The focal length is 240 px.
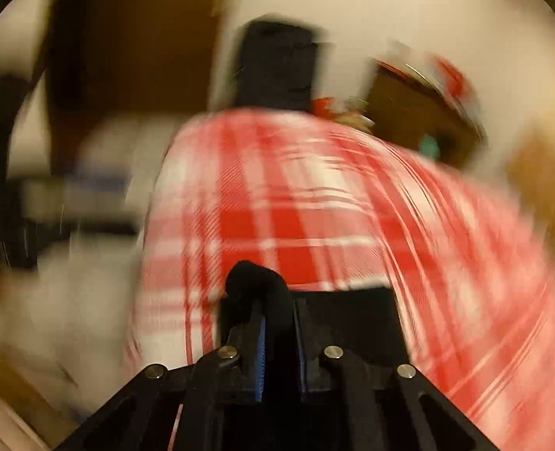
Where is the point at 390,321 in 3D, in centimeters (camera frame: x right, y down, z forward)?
(7.4, 6.1, 13.6)

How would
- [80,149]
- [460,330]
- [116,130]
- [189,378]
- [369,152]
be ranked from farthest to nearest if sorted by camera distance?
[116,130] → [80,149] → [369,152] → [460,330] → [189,378]

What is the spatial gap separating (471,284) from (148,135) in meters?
1.81

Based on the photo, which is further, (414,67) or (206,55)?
(414,67)

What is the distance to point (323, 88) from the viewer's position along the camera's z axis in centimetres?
164.6

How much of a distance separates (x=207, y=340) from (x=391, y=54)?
2.09m

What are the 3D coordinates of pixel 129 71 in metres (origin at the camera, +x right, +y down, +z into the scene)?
(-1.016, -1.099, 1.179)

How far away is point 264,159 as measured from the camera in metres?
0.22

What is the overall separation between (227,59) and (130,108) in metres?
0.79

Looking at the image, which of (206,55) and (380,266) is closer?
(380,266)

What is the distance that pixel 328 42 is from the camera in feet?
4.44

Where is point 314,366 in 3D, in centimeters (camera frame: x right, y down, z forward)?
(1.2, 4.5, 6.7)

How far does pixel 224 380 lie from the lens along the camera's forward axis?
0.200 ft

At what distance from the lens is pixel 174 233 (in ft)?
0.50

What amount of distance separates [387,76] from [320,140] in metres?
1.71

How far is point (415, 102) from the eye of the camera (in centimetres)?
123.4

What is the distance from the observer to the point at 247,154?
0.22 meters

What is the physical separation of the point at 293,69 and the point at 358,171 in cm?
144.2

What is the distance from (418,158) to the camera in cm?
41.7

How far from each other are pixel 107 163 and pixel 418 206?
1.55m

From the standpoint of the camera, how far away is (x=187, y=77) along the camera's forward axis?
1.34m

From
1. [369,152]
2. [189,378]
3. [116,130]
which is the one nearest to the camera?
[189,378]
